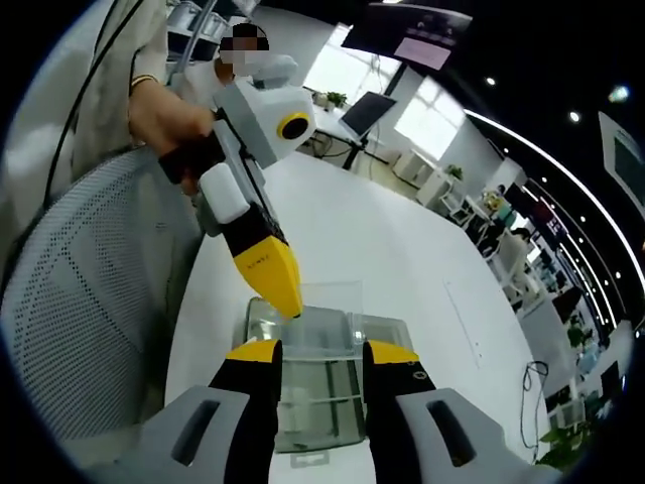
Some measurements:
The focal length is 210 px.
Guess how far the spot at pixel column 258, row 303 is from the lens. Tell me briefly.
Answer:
Somewhere near 0.215m.
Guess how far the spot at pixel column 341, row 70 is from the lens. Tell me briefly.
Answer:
Somewhere near 3.210m.
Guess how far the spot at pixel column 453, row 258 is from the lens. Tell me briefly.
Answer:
Somewhere near 0.665m.
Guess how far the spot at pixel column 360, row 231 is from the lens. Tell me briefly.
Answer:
Somewhere near 0.497m.
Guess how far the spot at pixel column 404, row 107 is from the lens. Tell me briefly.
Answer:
Somewhere near 3.715m.
